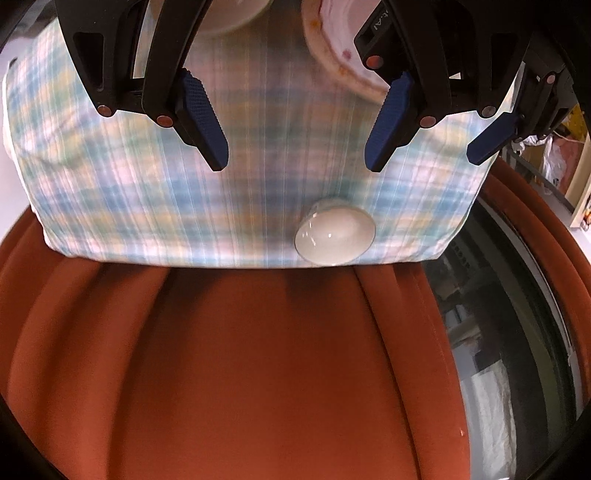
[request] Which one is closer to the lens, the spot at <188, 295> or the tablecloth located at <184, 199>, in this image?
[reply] tablecloth located at <184, 199>
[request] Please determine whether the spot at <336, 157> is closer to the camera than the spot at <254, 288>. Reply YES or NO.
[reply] YES
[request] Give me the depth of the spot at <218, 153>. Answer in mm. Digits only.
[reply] 101
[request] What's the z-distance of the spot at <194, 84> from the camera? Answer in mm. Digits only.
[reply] 69
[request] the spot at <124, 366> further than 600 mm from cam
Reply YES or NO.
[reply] NO
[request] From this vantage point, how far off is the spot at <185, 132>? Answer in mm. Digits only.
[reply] 80
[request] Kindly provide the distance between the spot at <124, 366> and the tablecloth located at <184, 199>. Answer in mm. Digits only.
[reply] 326
